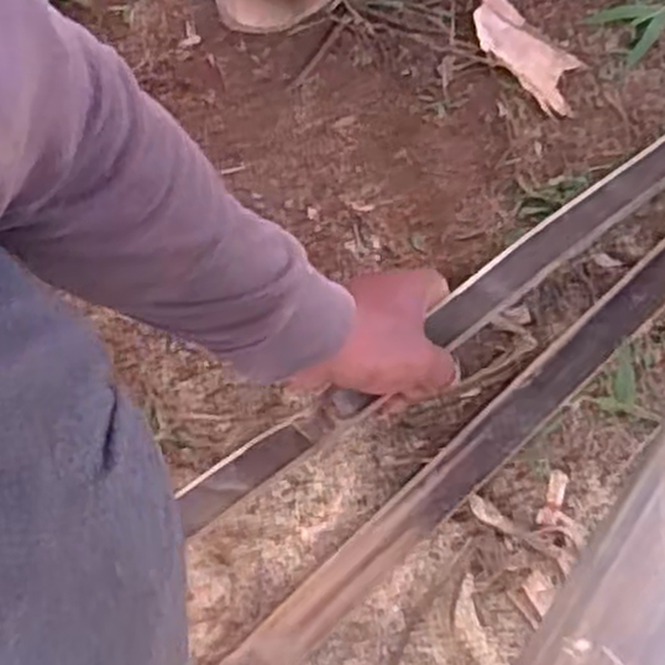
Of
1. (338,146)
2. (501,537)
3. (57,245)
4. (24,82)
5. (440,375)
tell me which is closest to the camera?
(24,82)

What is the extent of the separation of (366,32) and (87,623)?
0.58m

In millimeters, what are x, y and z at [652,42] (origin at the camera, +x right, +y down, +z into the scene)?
(246, -226, 722)

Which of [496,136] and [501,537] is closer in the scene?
[501,537]

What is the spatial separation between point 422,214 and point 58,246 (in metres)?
0.36

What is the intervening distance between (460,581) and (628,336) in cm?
20.2

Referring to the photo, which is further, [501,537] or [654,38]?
[654,38]

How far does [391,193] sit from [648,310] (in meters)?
0.19

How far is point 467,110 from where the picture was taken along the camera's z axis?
0.70m

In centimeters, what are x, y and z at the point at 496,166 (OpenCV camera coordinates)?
(12.0, -12.4, 68.3)

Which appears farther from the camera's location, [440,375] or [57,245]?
[440,375]

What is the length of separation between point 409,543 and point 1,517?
16.88 inches

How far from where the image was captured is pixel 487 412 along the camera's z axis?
0.61 m

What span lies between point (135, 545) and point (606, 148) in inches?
21.89

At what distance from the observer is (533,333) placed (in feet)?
2.12

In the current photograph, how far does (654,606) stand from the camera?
1.461 feet

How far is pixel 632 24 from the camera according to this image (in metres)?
0.73

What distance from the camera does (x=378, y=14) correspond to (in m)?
0.71

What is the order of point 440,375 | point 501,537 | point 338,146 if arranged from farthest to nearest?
point 338,146
point 501,537
point 440,375

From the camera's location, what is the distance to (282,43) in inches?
27.64

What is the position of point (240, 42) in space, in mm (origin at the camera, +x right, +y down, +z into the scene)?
(-72, -228, 697)

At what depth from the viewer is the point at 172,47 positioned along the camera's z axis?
695mm

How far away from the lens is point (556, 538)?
0.62m
